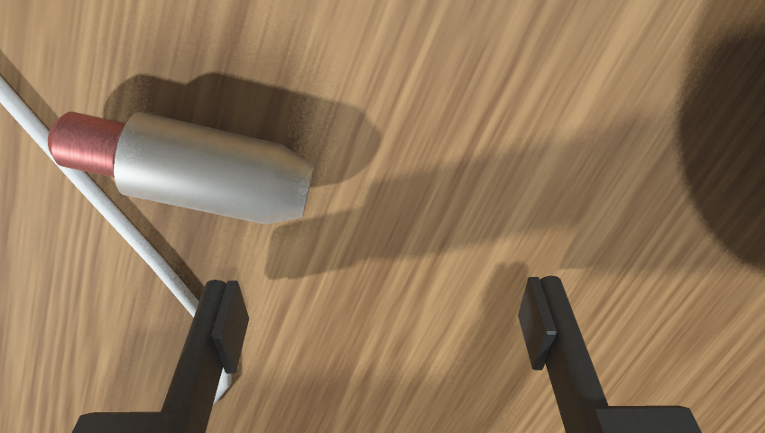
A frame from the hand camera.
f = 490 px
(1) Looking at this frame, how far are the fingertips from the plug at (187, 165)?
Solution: 4.9 centimetres.
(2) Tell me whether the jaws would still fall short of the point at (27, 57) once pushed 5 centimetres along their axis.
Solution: No.
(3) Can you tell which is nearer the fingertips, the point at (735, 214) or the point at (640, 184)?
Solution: The point at (640, 184).
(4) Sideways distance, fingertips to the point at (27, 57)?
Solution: Left: 7.0 centimetres.
